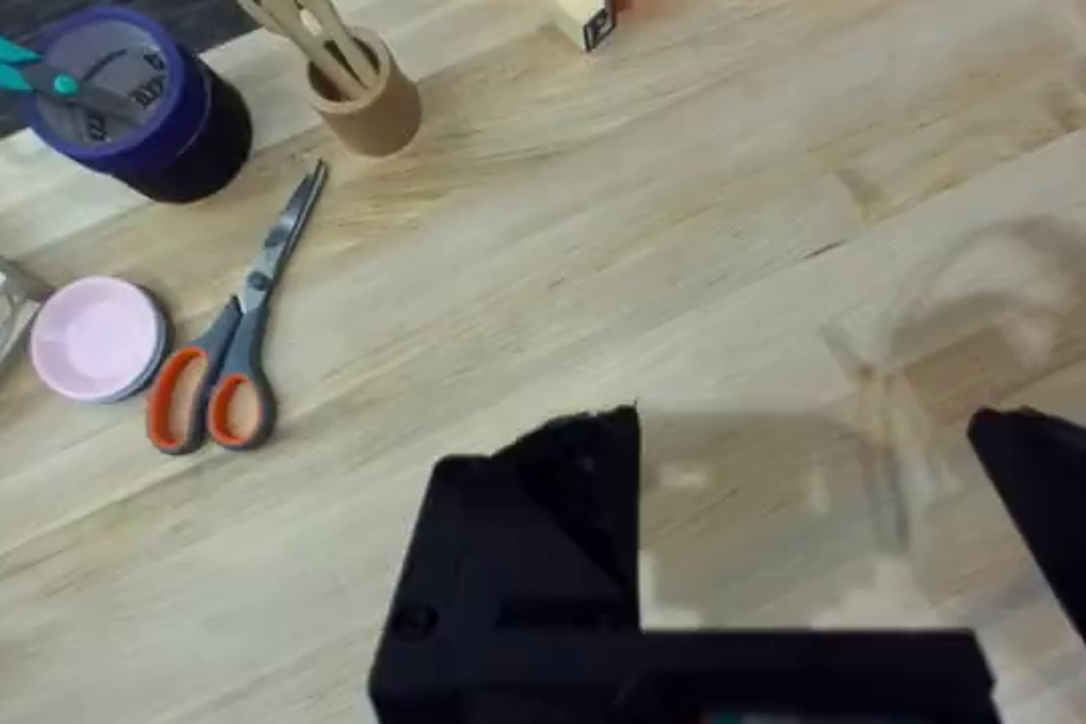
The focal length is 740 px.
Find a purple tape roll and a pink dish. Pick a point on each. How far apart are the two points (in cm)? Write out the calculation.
Purple tape roll: pixel (130, 92), depth ≈ 43.6 cm
Pink dish: pixel (96, 334), depth ≈ 47.4 cm
Gap across the image ≈ 15.0 cm
Depth gap = 47.4 - 43.6 = 3.8 cm
Straight-line distance = sqrt(gap across the image^2 + depth gap^2) = sqrt(15.0^2 + 3.8^2) = 15.5 cm
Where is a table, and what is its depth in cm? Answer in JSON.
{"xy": [706, 243], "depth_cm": 48.4}
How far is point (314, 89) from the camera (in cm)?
44.9
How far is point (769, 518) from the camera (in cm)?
45.3
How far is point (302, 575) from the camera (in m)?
0.454
